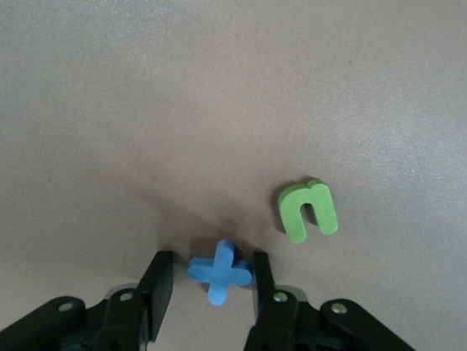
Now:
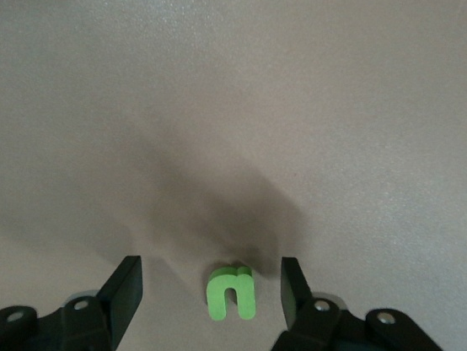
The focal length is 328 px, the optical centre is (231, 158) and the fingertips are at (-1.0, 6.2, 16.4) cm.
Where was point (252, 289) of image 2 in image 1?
[330, 199]
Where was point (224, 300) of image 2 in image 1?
[301, 218]
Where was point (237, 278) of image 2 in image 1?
[311, 191]
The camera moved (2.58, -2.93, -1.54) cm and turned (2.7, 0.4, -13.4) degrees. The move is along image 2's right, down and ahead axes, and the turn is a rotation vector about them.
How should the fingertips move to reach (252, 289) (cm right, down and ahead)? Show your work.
In image 1: (330, 199)
Lens distortion: small
Without the rotation = (330, 199) rotated by (-2.7, -0.4, 13.4) degrees = (314, 236)
Shift in x = 314 - 252 = 62 px
Pixels from centre = 314 - 231 = 83 px
Depth = (focal length * move right - pixels from centre * move ahead) / shift = (328 * 2.58 - 83 * (-1.54)) / 62 = (846.24 - (-127.82)) / 62 = 974.06 / 62 = 15.7 cm
Right of the camera = (x - centre x) * depth / focal length = (252 - 231) * 15.7 / 328 = 1.0 cm
Down from the camera = (y - centre y) * depth / focal length = (289 - 158) * 15.7 / 328 = 6.3 cm
From the fingertips = (right, down, depth) - fingertips = (1.0, 6.3, 15.7) - (-1.0, 6.2, 16.4) = (2.0, 0.1, -0.7) cm
Between the fingers? maybe
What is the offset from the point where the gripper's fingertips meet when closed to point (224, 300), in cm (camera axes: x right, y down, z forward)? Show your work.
In image 1: (301, 218)
Lens distortion: small
Without the rotation = (301, 218) rotated by (-2.7, -0.4, 13.4) degrees = (282, 248)
Shift in x = 282 - 224 = 58 px
Pixels from centre = 282 - 231 = 51 px
Depth = (focal length * move right - pixels from centre * move ahead) / shift = (328 * 2.58 - 51 * (-1.54)) / 58 = (846.24 - (-78.54)) / 58 = 924.78 / 58 = 15.9 cm
Right of the camera = (x - centre x) * depth / focal length = (224 - 231) * 15.9 / 328 = -0.3 cm
Down from the camera = (y - centre y) * depth / focal length = (300 - 158) * 15.9 / 328 = 6.9 cm
From the fingertips = (right, down, depth) - fingertips = (-0.3, 6.9, 15.9) - (-1.0, 6.2, 16.4) = (0.7, 0.7, -0.5) cm
Between the fingers? yes
